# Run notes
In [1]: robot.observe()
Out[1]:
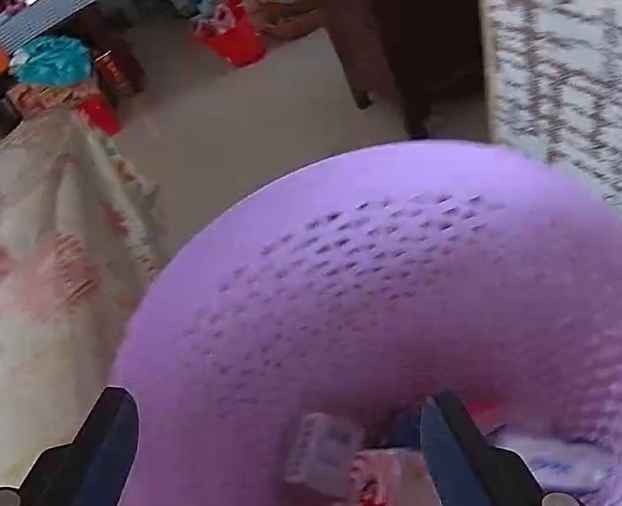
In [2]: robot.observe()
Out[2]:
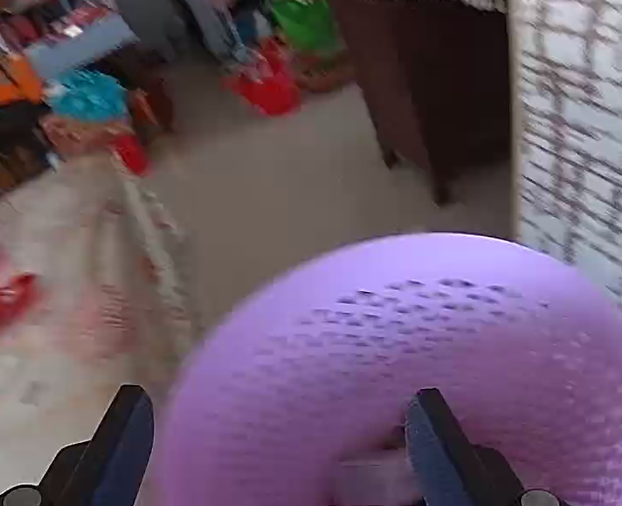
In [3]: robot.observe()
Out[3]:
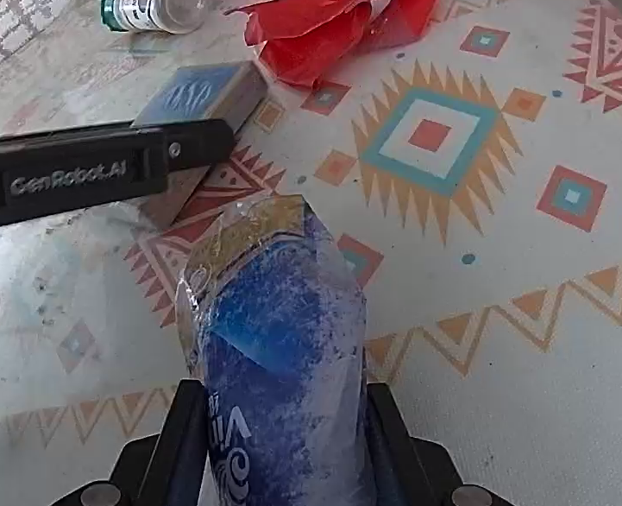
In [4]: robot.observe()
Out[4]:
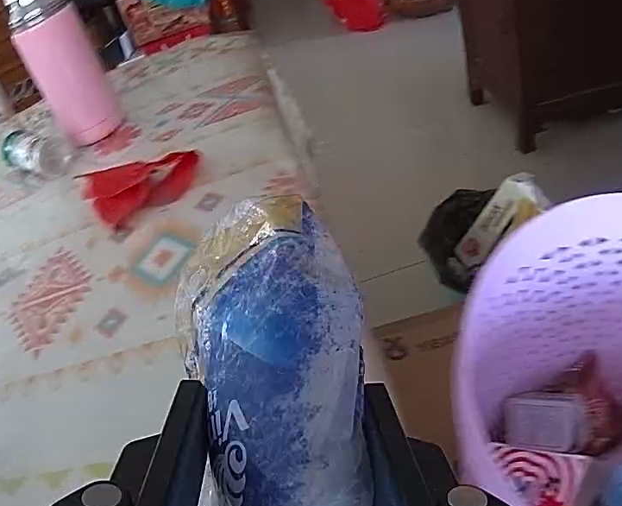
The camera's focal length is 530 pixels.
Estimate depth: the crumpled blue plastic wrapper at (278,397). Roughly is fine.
Maybe 0.09 metres.

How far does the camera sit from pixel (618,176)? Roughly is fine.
The depth is 1.37 metres.

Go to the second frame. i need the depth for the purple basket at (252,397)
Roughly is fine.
Maybe 0.28 metres.

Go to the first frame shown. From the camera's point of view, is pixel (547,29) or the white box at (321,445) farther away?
Pixel (547,29) is more distant.

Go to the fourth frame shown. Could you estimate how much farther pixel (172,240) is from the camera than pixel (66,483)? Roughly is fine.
I'd say 0.13 metres.

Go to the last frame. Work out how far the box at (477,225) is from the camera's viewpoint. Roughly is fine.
0.99 metres, roughly.

